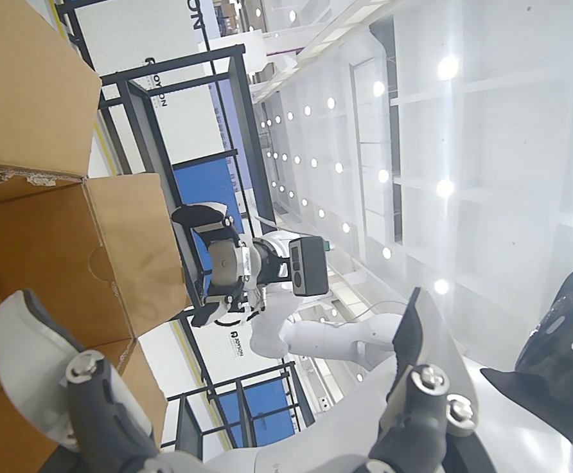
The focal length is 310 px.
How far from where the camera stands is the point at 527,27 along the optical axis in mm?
4177

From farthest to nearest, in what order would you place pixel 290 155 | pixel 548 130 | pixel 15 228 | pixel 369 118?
pixel 290 155 → pixel 369 118 → pixel 548 130 → pixel 15 228

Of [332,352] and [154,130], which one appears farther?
[154,130]

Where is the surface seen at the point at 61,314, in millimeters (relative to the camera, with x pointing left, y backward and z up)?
(309, -386, -105)

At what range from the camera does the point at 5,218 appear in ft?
1.175

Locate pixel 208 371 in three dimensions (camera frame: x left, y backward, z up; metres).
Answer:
(0.959, -3.561, -1.652)

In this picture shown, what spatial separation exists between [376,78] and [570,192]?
3.978 m

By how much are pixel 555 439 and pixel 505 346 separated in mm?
5618

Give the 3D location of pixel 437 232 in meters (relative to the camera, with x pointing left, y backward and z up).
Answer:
(-2.764, -5.852, 0.069)

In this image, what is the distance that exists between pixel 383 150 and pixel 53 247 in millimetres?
6988

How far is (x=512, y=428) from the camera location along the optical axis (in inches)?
15.26

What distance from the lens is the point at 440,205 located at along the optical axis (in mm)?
5734

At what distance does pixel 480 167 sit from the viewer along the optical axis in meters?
5.022

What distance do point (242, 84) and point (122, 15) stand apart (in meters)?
2.300

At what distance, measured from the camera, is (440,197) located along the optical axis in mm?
5658

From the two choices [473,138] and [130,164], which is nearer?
[130,164]

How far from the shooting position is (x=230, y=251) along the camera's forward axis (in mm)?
367

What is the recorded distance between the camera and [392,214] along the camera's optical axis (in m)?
6.880

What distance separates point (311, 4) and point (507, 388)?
27.000 ft

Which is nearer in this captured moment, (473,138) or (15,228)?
(15,228)

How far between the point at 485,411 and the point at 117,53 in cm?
319.6

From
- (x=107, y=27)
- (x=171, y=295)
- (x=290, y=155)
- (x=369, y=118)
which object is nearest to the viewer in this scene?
(x=171, y=295)

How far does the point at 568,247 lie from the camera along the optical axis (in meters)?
4.160
